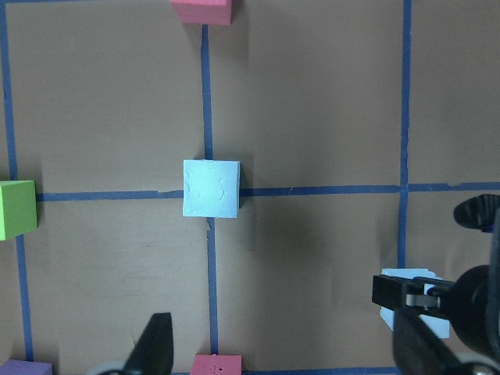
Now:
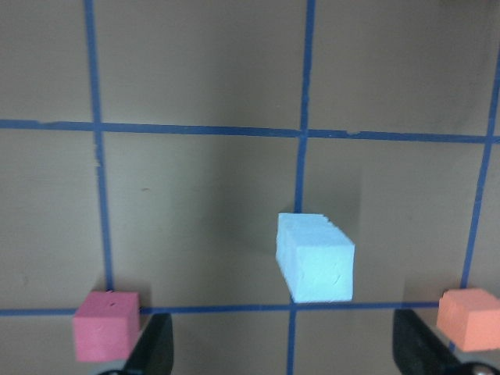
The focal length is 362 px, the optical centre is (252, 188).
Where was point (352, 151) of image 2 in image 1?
[454, 204]
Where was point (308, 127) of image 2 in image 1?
[409, 182]
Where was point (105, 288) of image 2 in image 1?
[210, 351]
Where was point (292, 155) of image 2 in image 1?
[394, 211]
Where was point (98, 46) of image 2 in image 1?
[211, 120]
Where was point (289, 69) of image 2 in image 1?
[387, 129]
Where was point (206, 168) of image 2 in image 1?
[310, 227]
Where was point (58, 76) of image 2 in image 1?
[175, 149]
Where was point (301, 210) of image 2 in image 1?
[404, 265]
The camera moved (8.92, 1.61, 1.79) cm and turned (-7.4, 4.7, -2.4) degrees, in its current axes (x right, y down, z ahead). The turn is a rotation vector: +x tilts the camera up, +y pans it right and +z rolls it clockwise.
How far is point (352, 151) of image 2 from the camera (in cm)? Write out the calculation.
Same point in image 1: (454, 204)
Lens distortion: small
Corrected for the turn = (454, 204) rotated by (7.4, -4.7, 2.4) degrees = (417, 165)
Disparity in x = 417 − 352 = 65 px
Pixels from centre = 417 − 252 = 165 px
Depth = (focal length × move right − pixels from centre × move ahead) ÷ disparity = (362 × 8.92 − 165 × 1.79) ÷ 65 = (3229.04 − 295.35) ÷ 65 = 2933.69 ÷ 65 = 45.1 cm
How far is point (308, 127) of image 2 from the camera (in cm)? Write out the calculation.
Same point in image 1: (409, 182)
Lens distortion: small
Corrected for the turn = (409, 182) rotated by (7.4, -4.7, 2.4) degrees = (377, 142)
Disparity in x = 377 − 308 = 69 px
Pixels from centre = 377 − 252 = 125 px
Depth = (focal length × move right − pixels from centre × move ahead) ÷ disparity = (362 × 8.92 − 125 × 1.79) ÷ 69 = (3229.04 − 223.75) ÷ 69 = 3005.29 ÷ 69 = 43.6 cm
